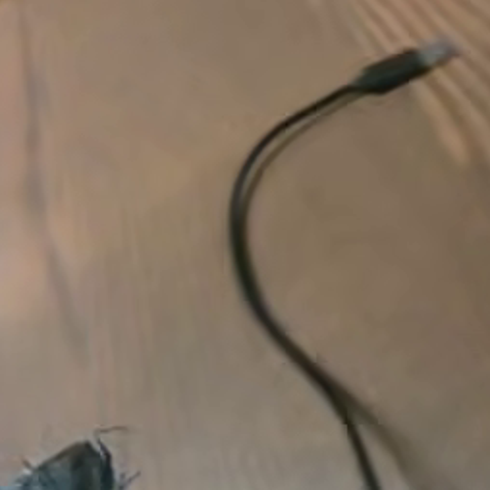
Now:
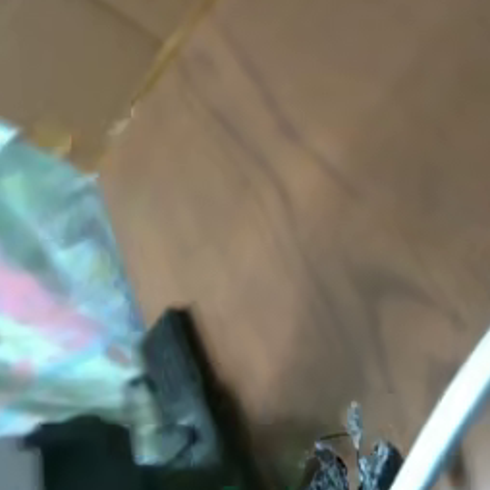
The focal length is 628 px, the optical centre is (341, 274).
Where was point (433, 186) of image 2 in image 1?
[197, 378]
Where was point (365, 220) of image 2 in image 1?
[72, 394]
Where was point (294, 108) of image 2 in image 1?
[56, 162]
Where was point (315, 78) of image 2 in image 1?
[102, 128]
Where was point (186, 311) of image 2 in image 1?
out of view
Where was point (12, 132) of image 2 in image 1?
out of view
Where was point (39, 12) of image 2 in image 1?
out of view
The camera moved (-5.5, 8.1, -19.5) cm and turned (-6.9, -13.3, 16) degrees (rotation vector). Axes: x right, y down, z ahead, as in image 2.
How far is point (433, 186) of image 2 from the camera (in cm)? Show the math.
In image 1: (197, 378)
Lens distortion: small
Without the rotation = (197, 378) rotated by (6.9, 13.3, -16) degrees = (367, 315)
Parallax in y = 315 - 186 = 129 px
Pixels from centre = 315 - 274 = 41 px
Depth = (focal length * move down - pixels from centre * move ahead) / parallax = (628 * 8.1 - 41 * (-19.5)) / 129 = (5086.8 - (-799.5)) / 129 = 5886.3 / 129 = 45.6 cm
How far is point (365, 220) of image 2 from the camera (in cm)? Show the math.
In image 1: (72, 394)
Lens distortion: small
Without the rotation = (72, 394) rotated by (6.9, 13.3, -16) degrees = (262, 357)
Parallax in y = 357 - 220 = 137 px
Pixels from centre = 357 - 274 = 83 px
Depth = (focal length * move down - pixels from centre * move ahead) / parallax = (628 * 8.1 - 83 * (-19.5)) / 137 = (5086.8 - (-1618.5)) / 137 = 6705.3 / 137 = 48.9 cm
